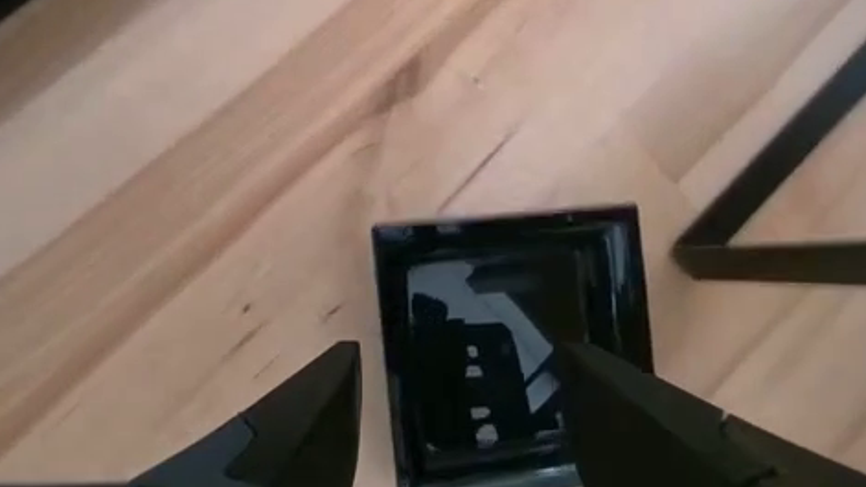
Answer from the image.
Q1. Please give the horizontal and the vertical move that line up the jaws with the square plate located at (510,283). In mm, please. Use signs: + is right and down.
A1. [13, -3]

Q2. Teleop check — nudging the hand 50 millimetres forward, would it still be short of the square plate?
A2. No.

